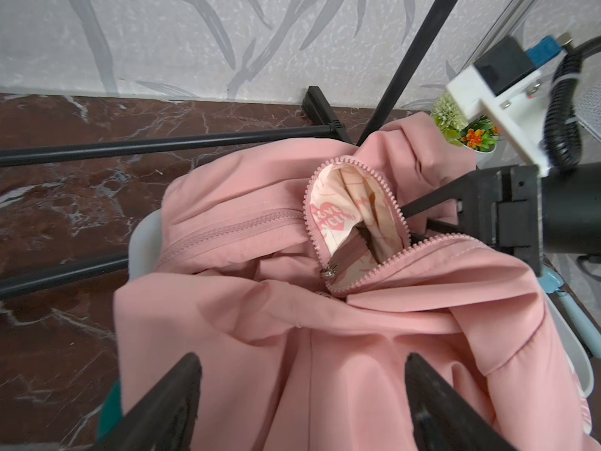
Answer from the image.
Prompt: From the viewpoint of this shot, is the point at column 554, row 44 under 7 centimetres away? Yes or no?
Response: No

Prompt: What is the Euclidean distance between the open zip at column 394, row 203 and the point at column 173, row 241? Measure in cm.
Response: roughly 16.3 centimetres

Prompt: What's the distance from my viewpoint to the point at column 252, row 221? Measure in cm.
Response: Depth: 18.2 centimetres.

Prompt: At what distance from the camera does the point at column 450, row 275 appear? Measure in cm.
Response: I'd estimate 14.2 centimetres.

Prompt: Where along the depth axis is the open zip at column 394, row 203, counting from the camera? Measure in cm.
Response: That's 19.1 centimetres.

